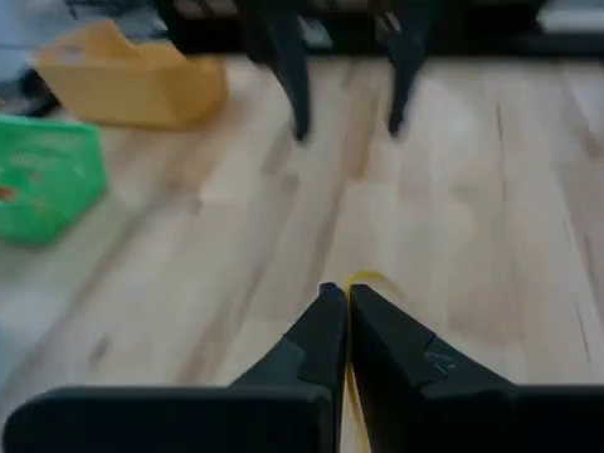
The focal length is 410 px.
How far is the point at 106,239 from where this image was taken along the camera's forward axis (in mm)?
341

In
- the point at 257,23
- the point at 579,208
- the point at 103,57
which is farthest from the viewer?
the point at 103,57

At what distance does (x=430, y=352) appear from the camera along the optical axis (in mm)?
67

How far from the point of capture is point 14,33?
12.109ft

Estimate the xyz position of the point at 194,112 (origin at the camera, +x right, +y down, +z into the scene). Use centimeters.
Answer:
(-12.0, -12.7, 45.9)

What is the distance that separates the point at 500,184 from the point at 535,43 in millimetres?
291

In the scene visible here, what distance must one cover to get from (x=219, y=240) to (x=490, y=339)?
0.21 metres

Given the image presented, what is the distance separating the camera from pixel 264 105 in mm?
491

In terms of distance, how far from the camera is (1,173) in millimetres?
420

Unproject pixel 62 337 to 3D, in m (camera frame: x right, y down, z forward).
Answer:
(-0.160, 0.074, 0.273)

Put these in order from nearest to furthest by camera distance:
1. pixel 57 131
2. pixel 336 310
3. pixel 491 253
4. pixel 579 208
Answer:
pixel 336 310
pixel 491 253
pixel 579 208
pixel 57 131

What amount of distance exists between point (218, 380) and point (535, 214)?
26.4 centimetres

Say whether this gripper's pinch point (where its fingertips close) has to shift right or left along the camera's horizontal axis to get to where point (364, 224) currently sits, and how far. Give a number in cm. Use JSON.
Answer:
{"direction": "right", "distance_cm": 3.7}

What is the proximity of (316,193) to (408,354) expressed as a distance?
0.30m

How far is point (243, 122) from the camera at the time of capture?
1.522 ft

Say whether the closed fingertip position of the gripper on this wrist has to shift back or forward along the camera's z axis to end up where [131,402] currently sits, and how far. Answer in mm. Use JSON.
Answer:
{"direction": "back", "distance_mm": 74}

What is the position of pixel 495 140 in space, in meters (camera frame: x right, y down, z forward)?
(0.189, -0.084, 0.394)

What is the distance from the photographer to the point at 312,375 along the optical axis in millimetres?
60

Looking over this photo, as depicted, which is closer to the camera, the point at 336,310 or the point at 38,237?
the point at 336,310

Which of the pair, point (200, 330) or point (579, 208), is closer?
point (200, 330)

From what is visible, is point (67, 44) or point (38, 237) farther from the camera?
point (67, 44)

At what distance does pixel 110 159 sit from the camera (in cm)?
43.3

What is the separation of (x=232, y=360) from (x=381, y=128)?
0.29 metres

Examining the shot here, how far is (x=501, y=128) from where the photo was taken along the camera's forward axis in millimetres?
408

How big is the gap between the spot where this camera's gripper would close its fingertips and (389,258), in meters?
0.19

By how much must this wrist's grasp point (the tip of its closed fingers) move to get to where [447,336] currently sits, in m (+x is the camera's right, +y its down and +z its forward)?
(0.076, 0.047, 0.137)

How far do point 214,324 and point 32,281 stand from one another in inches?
6.21
